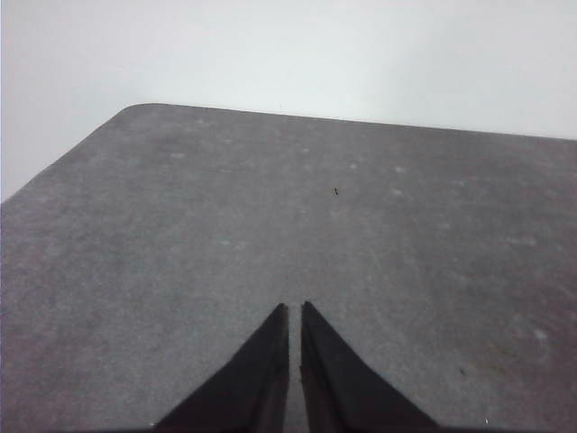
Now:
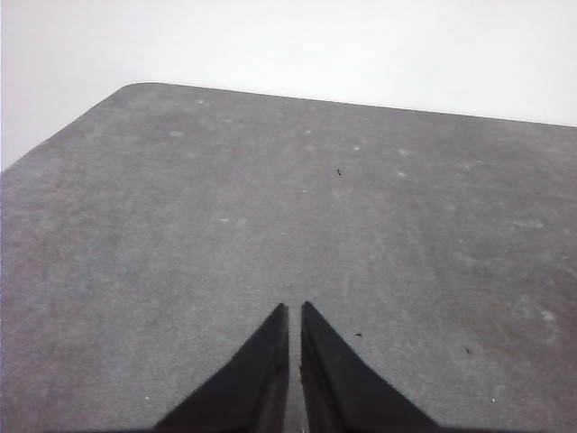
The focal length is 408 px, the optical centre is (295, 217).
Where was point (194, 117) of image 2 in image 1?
[194, 138]
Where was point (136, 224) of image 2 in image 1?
[139, 248]
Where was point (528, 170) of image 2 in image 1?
[522, 186]
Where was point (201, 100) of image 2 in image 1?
[201, 120]
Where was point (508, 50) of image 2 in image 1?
[500, 66]
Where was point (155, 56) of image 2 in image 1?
[156, 78]
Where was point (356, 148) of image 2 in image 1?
[353, 166]
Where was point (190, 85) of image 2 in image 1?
[191, 105]
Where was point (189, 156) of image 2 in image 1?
[190, 178]
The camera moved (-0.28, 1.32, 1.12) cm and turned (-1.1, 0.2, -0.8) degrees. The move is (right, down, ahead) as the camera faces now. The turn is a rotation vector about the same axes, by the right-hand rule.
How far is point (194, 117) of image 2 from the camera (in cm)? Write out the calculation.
Match in image 1: (194, 138)
Lens distortion: small
Corrected for the turn = (194, 138) rotated by (1.1, -0.2, 0.8) degrees = (193, 128)
Shift in y = 128 - 117 = 11 px
Pixels from centre = 128 - 217 = -89 px
Depth = (focal length * move down - pixels from centre * move ahead) / shift = (408 * 1.32 - (-89) * 1.12) / 11 = (538.56 - (-99.68)) / 11 = 638.24 / 11 = 58.0 cm
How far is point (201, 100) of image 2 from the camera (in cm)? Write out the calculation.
Match in image 1: (201, 120)
Lens distortion: small
Corrected for the turn = (201, 120) rotated by (1.1, -0.2, 0.8) degrees = (200, 110)
Shift in y = 110 - 100 = 10 px
Pixels from centre = 110 - 217 = -107 px
Depth = (focal length * move down - pixels from centre * move ahead) / shift = (408 * 1.32 - (-107) * 1.12) / 10 = (538.56 - (-119.84)) / 10 = 658.4 / 10 = 65.8 cm
